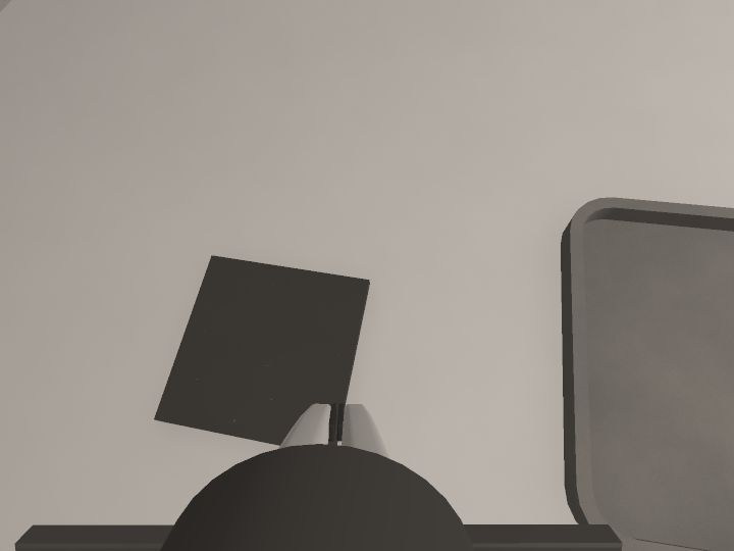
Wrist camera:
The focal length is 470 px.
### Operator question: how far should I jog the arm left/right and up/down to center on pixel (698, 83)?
204 millimeters to the right; 133 millimeters up

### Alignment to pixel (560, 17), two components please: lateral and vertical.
135 millimeters to the right; 180 millimeters up

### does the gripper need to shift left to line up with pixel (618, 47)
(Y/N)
N

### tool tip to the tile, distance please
76 millimeters

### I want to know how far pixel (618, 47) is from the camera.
288 millimeters

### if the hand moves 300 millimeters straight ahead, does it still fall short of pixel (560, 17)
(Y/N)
N

